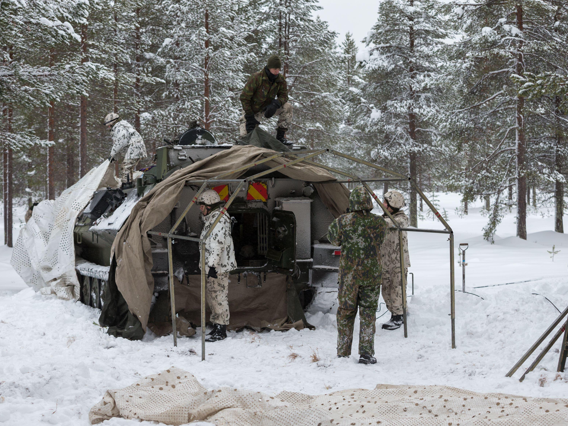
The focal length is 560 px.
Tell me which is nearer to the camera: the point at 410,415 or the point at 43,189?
the point at 410,415

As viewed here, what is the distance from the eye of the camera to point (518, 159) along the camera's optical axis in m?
17.2

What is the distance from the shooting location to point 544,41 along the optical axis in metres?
17.2

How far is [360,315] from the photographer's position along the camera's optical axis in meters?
6.64

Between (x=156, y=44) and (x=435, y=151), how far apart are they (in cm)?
1311

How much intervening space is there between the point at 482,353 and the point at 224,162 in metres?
4.20

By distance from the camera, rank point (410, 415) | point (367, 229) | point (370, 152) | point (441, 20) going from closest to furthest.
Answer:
point (410, 415) < point (367, 229) < point (441, 20) < point (370, 152)

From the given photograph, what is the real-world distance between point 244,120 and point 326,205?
2.06 metres

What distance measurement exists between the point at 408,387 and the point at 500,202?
14.3 metres

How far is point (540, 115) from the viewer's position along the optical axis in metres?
17.3

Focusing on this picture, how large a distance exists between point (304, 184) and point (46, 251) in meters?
5.21

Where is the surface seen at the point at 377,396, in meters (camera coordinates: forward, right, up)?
(4.81, 0.80, -1.58)

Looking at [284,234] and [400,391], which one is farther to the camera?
[284,234]

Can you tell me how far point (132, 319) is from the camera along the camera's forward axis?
753 cm

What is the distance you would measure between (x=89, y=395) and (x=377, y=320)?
489cm

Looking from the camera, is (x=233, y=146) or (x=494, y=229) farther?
(x=494, y=229)

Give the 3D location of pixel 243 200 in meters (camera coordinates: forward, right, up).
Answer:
(8.66, -0.63, 0.19)

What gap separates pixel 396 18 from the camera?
21885mm

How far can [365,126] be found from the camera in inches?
970

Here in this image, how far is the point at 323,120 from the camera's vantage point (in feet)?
79.5

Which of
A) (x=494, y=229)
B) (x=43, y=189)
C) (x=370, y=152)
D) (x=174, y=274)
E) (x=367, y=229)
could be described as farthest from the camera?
(x=43, y=189)

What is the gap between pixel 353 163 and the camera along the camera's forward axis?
36.3 metres

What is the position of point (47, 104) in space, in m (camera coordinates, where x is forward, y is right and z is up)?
(11.99, -5.04, 2.31)
